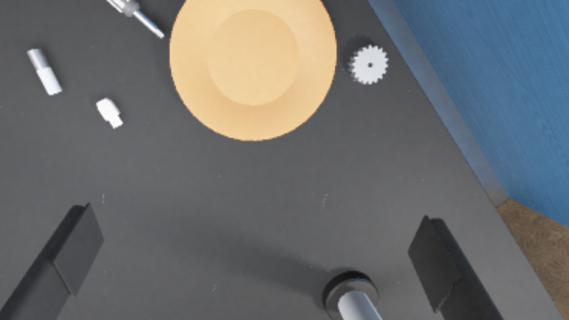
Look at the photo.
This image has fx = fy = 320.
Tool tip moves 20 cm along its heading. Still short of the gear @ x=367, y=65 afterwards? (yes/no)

yes

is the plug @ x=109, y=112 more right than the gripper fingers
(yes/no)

no

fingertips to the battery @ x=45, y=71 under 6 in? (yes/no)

no

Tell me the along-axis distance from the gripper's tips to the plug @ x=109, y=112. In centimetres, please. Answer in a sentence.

The plug @ x=109, y=112 lies ahead of the gripper tips, along the gripper axis, by 25.7 cm.

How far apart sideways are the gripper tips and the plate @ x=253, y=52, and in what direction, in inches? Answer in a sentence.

Centering the tool tip on the plate @ x=253, y=52 calls for a sideways translation of 0.4 in to the left.

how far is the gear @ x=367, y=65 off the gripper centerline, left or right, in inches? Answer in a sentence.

The arm's lateral step to align the jaws with the gear @ x=367, y=65 is 5.3 in to the right.

